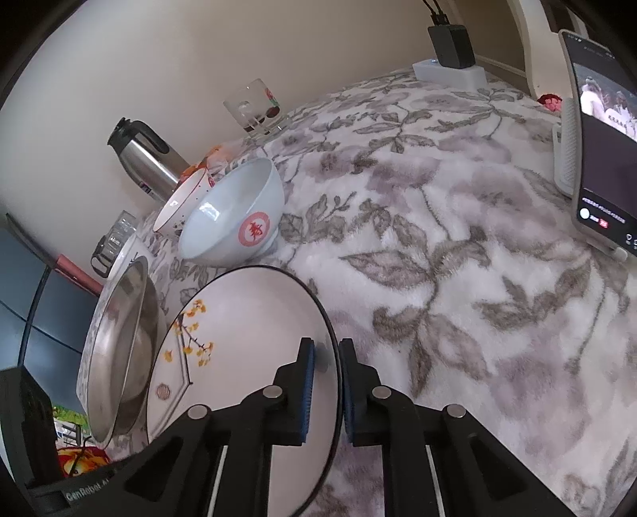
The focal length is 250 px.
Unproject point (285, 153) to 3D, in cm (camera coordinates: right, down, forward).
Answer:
(-5.3, -17.8, 30.8)

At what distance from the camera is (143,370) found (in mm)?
159

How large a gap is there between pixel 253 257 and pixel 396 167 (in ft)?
0.458

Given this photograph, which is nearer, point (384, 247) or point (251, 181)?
point (384, 247)

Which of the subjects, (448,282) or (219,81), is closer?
(448,282)

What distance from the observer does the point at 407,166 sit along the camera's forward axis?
0.176 metres

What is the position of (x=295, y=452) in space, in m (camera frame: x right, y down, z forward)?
(-0.014, 0.090, 0.105)

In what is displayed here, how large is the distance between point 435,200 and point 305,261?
0.337ft

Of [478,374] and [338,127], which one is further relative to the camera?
[338,127]

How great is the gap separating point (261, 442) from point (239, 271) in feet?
0.433

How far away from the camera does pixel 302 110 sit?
1.325ft

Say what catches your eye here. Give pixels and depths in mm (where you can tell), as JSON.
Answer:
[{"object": "floral cloth", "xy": [457, 238], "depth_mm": 129}, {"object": "red emblem", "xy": [254, 229], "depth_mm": 169}, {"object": "charger", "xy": [450, 43]}, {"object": "red-speckled bowl", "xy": [179, 198]}, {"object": "glass mug", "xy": [254, 105]}, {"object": "stand", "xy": [567, 149]}]

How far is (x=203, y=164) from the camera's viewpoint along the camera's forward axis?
41.5 cm

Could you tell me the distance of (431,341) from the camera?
11.1 cm

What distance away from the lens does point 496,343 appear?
0.093m

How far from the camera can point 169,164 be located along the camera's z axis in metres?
0.449

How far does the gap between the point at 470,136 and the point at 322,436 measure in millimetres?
252

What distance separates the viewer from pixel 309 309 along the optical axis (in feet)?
0.424
